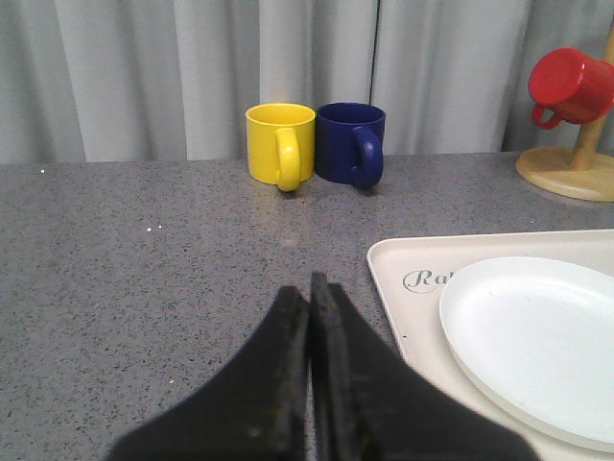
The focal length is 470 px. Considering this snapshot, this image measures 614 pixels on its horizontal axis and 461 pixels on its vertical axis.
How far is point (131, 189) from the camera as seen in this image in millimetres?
583

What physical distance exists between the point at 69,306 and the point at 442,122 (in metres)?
0.52

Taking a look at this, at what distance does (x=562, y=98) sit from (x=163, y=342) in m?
0.47

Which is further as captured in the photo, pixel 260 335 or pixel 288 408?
pixel 260 335

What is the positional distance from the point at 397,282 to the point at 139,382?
22.6 centimetres

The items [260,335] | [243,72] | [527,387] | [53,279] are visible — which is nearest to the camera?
[260,335]

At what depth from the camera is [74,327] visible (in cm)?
37.2

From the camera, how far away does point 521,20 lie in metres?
0.60

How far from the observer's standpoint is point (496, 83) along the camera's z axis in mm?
646

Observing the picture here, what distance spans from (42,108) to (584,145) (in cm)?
72.0

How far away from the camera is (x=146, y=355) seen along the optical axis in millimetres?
347

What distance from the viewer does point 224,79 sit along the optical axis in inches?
24.54

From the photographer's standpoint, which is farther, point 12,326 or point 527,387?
point 12,326

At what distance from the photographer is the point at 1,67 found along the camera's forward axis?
600 millimetres

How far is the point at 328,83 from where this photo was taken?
64.0 cm

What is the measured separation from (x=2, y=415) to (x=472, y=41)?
0.62 m

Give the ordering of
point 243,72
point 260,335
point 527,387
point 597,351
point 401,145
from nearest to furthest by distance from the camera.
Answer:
1. point 260,335
2. point 527,387
3. point 597,351
4. point 243,72
5. point 401,145

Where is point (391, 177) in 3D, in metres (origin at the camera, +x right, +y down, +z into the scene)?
(0.112, -0.042, 0.624)

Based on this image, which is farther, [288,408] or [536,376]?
[536,376]

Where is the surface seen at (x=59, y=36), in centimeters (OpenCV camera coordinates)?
(-31.1, -21.6, 59.3)

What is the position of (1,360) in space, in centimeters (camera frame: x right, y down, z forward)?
(-22.2, 11.0, 34.3)

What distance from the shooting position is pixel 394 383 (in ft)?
0.24

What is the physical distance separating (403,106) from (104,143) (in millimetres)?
415
